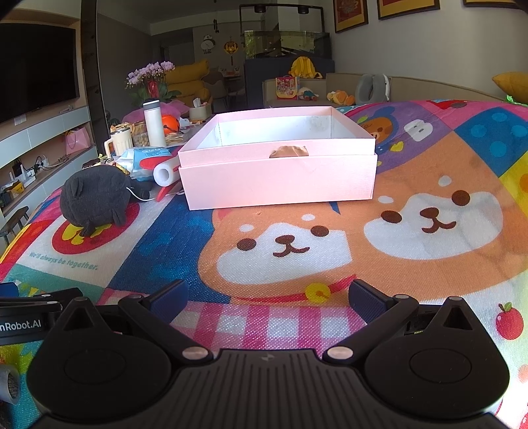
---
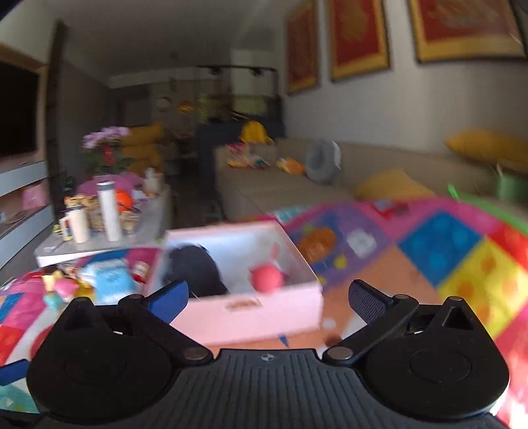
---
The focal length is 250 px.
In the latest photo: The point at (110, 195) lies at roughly 73.2 cm from the camera.
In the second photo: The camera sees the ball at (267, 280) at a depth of 22.4 cm.
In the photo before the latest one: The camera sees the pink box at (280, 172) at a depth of 23.0 cm.
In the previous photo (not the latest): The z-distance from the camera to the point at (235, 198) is 24.6 cm.
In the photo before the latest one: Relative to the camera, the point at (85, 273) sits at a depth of 17.7 cm.
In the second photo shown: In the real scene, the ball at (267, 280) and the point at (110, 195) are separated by 76.2 cm, point to point.
